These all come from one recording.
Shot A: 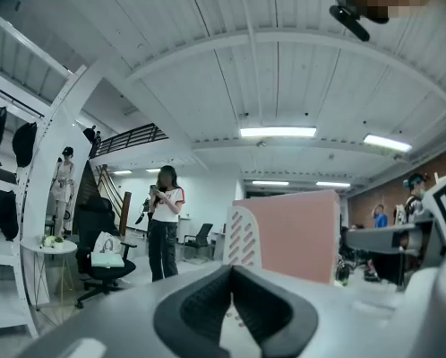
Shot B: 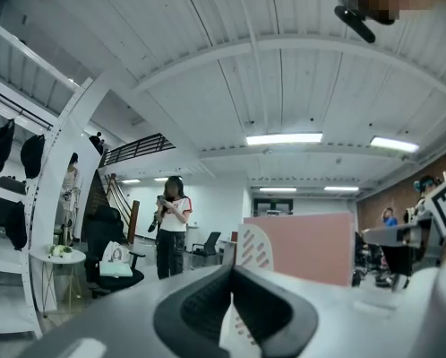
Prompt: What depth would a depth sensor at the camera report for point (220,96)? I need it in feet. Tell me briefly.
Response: About 6.3 feet from the camera.

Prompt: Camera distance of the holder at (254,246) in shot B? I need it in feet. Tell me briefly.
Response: About 0.9 feet from the camera.

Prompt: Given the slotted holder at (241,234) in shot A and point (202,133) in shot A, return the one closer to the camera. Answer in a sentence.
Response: It's the slotted holder at (241,234) in shot A.

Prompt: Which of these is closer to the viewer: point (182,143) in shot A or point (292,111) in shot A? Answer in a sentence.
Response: Point (292,111) in shot A is closer.

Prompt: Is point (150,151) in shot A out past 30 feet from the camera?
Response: No.

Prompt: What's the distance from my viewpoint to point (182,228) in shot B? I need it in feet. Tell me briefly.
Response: Roughly 5.3 feet.

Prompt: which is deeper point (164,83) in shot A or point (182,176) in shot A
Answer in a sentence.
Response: The more distant is point (182,176) in shot A.

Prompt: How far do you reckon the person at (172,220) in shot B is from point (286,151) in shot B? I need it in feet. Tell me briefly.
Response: ~8.1 feet

